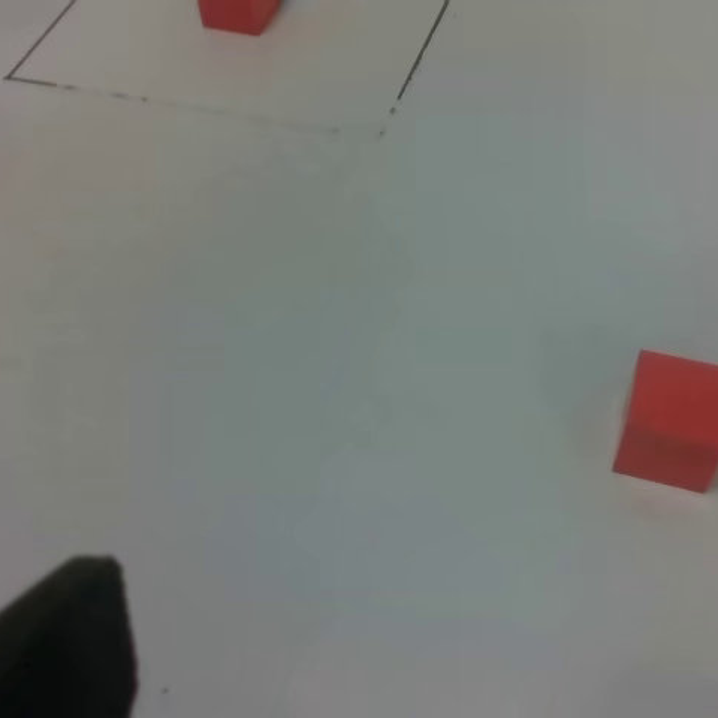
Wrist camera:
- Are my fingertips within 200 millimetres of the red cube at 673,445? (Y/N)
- N
